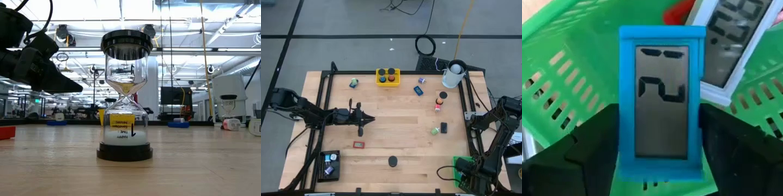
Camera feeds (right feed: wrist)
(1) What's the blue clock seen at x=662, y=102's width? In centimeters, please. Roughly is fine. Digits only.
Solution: 3
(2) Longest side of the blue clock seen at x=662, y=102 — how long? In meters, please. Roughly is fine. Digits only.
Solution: 0.06
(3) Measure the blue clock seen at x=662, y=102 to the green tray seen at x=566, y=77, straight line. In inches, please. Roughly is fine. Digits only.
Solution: 3
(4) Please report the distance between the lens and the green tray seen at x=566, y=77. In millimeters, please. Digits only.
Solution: 146
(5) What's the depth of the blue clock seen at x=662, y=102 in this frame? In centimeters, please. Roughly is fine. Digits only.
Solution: 10
